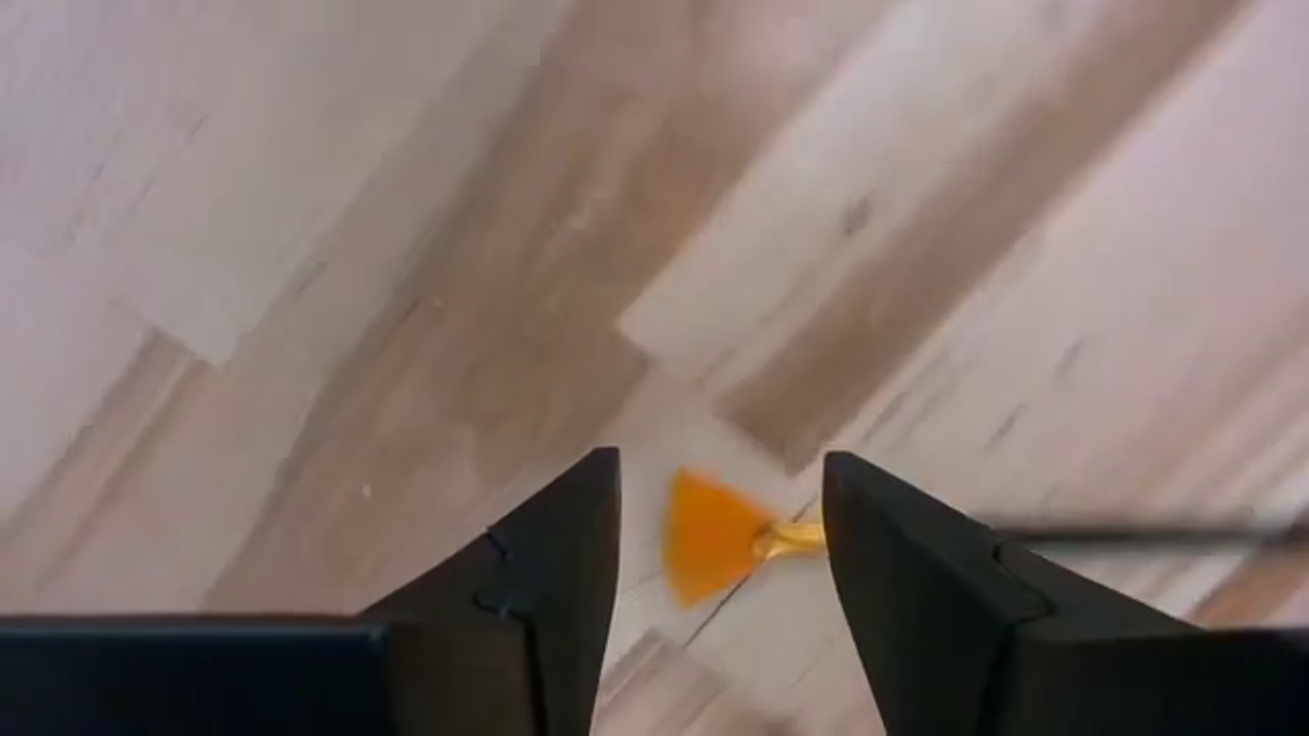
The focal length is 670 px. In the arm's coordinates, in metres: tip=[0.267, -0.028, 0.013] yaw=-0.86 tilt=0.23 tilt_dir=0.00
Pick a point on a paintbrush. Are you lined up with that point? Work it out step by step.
Paintbrush: pixel (729, 534)
Where the gripper would land: (708, 472)
Offset right in the picture: about 0.004 m
Offset up in the picture: about -0.012 m
Picture right, in the arm's axes = (cos(yaw), sin(yaw)) = (cos(-0.86), sin(-0.86)) = (0.652, -0.758)
Picture up, in the arm's axes = (-sin(yaw), cos(yaw)) = (0.758, 0.652)
Move = offset right * picture right + offset up * picture up = 0.004 * (0.652, -0.758) + (-0.012) * (0.758, 0.652) = (-0.006, -0.011) m
Goal = tip + move = (0.267, -0.028) + (-0.006, -0.011) = (0.261, -0.039) m
Distance to move = sqrt((-0.006)^2 + (-0.011)^2) = 0.013 m
Lined up (within 0.02 m)? 0.013 < 0.02, so yes
